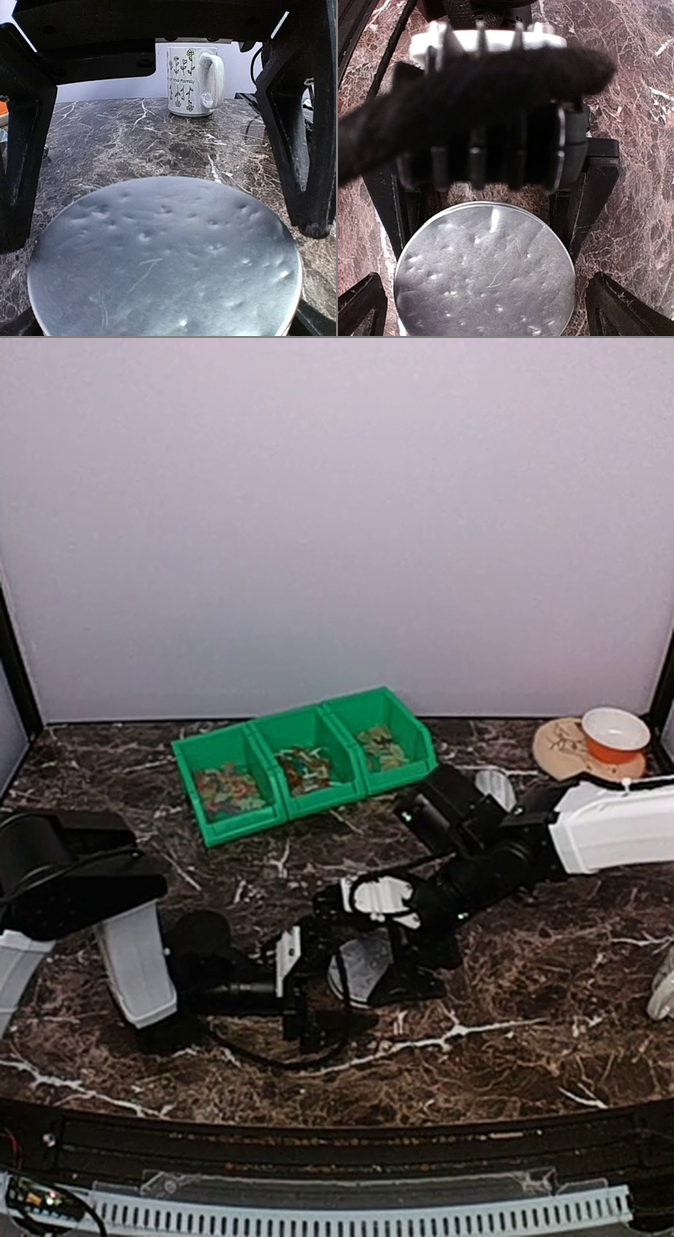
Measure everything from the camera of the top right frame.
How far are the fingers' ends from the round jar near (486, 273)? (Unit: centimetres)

0.8 centimetres.

